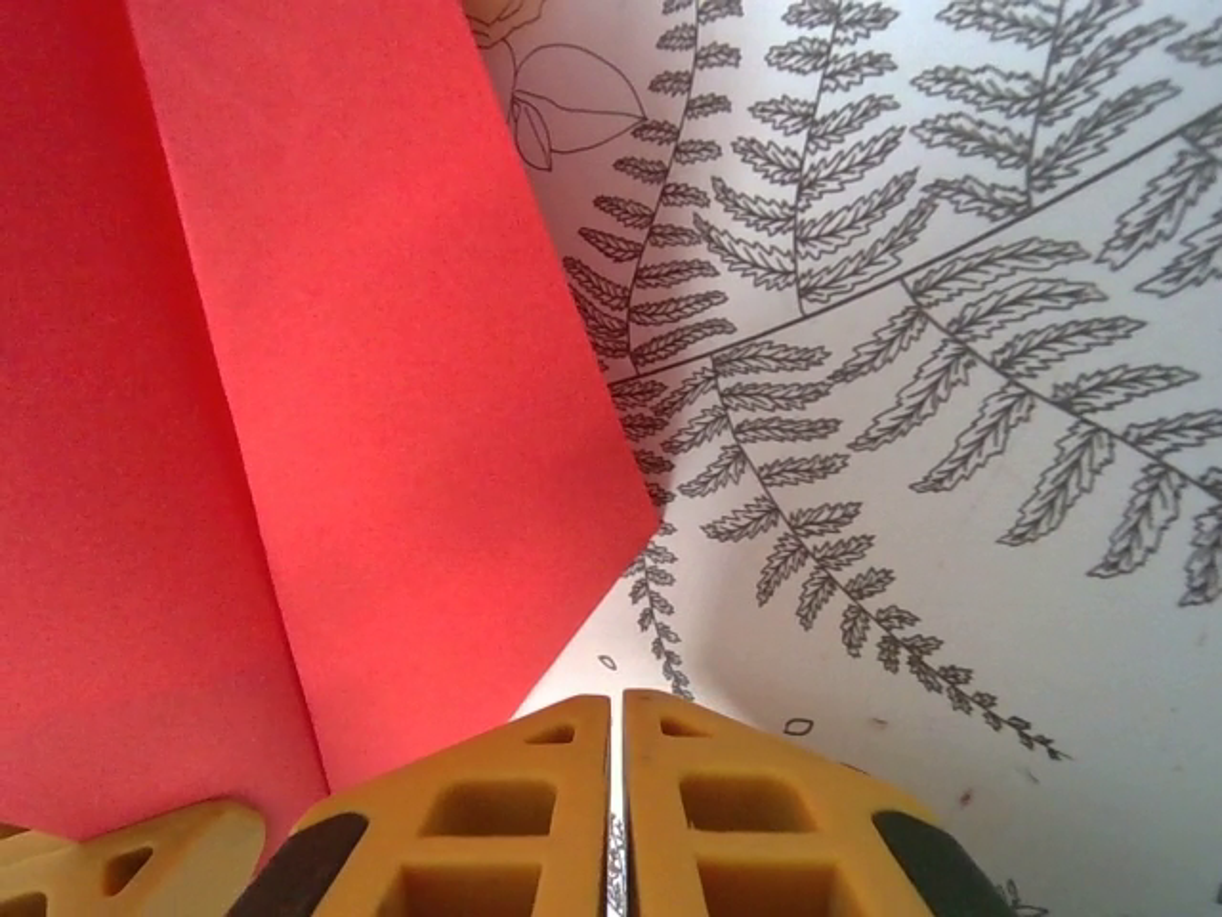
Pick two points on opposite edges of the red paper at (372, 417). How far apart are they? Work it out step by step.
Physical span: about 6.4 cm
Opposite edges: (16, 417), (613, 417)
Apparent span = 613 - 16 = 597 px
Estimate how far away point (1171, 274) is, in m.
0.06
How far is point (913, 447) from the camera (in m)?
0.08
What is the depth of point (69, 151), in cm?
6.8
